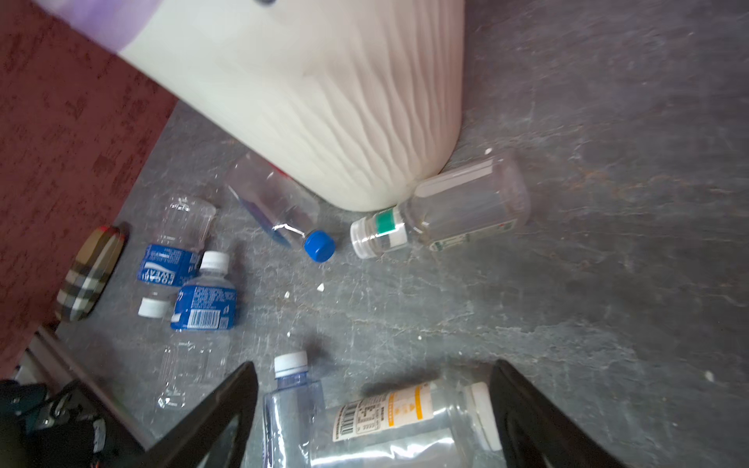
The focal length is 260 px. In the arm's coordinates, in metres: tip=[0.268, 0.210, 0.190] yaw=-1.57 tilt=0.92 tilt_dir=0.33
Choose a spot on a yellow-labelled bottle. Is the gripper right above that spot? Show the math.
Yellow-labelled bottle: pixel (405, 408)
Going straight down, the gripper lands at: (441, 354)
Error right in the picture ~ -0.023 m
Error up in the picture ~ -0.033 m
Picture right, in the arm's axes = (cos(yaw), sin(yaw)) = (cos(-1.57), sin(-1.57)) = (0.001, -1.000)
Picture up, in the arm's axes = (-sin(yaw), cos(yaw)) = (1.000, 0.001)
Move = error right * picture right + error up * picture up = -0.023 * (0.001, -1.000) + (-0.033) * (1.000, 0.001) = (-0.033, 0.023) m
Target = tip + move = (0.268, 0.210) + (-0.033, 0.023) = (0.235, 0.233) m
Distance to move = sqrt((-0.033)**2 + 0.023**2) = 0.040 m
Lined up (within 0.02 m)? 0.040 >= 0.02, so no
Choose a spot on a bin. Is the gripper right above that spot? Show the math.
Bin: pixel (324, 101)
Going straight down, the gripper lands at: (441, 354)
Error right in the picture ~ -0.027 m
Error up in the picture ~ 0.135 m
Picture right, in the arm's axes = (cos(yaw), sin(yaw)) = (cos(-1.57), sin(-1.57)) = (0.001, -1.000)
Picture up, in the arm's axes = (-sin(yaw), cos(yaw)) = (1.000, 0.001)
Move = error right * picture right + error up * picture up = -0.027 * (0.001, -1.000) + 0.135 * (1.000, 0.001) = (0.135, 0.027) m
Target = tip + move = (0.268, 0.210) + (0.135, 0.027) = (0.403, 0.237) m
Distance to move = sqrt(0.135**2 + 0.027**2) = 0.138 m
Lined up (within 0.02 m)? 0.138 >= 0.02, so no
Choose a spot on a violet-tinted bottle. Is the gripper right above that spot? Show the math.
Violet-tinted bottle: pixel (291, 401)
Going straight down, the gripper lands at: (441, 354)
Error right in the picture ~ -0.127 m
Error up in the picture ~ -0.035 m
Picture right, in the arm's axes = (cos(yaw), sin(yaw)) = (cos(-1.57), sin(-1.57)) = (0.001, -1.000)
Picture up, in the arm's axes = (-sin(yaw), cos(yaw)) = (1.000, 0.001)
Move = error right * picture right + error up * picture up = -0.127 * (0.001, -1.000) + (-0.035) * (1.000, 0.001) = (-0.035, 0.127) m
Target = tip + move = (0.268, 0.210) + (-0.035, 0.127) = (0.233, 0.337) m
Distance to move = sqrt((-0.035)**2 + 0.127**2) = 0.132 m
Lined up (within 0.02 m)? 0.132 >= 0.02, so no
